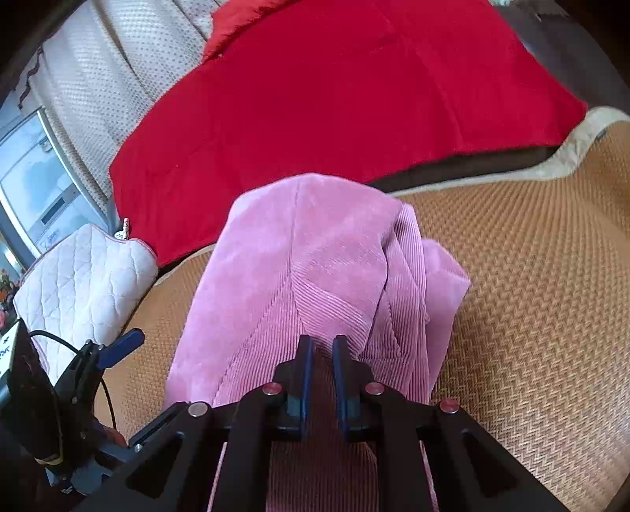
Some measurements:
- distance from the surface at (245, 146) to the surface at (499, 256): 49 centimetres
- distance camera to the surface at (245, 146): 44 centimetres
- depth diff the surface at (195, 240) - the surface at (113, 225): -19 centimetres
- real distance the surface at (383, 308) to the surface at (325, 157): 35 centimetres
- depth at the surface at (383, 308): 13 centimetres
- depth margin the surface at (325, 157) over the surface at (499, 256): 23 centimetres
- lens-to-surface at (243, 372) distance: 11 centimetres
